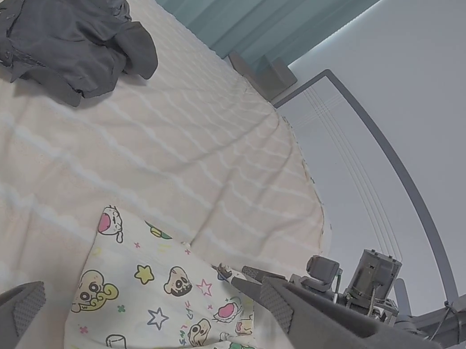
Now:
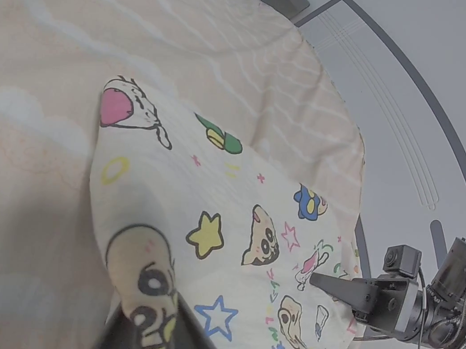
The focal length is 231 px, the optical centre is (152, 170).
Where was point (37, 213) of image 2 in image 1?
[77, 269]
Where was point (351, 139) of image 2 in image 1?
[308, 214]
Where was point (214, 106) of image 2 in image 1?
[172, 209]
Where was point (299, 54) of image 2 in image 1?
[271, 140]
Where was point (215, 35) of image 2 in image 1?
[187, 148]
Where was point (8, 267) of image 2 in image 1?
[66, 287]
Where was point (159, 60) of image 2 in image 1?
[139, 185]
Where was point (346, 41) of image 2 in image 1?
[326, 115]
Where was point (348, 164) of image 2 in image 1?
[305, 234]
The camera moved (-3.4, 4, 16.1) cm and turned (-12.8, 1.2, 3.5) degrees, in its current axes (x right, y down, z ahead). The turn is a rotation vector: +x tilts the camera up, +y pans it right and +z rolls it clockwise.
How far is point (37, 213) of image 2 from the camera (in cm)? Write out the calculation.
Match in image 1: (77, 269)
Lens distortion: too large to triangulate
Estimated depth ≈ 8.6 cm
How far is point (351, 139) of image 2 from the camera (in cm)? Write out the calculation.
Match in image 1: (308, 214)
Lens distortion: too large to triangulate
Estimated depth ≈ 44.6 cm
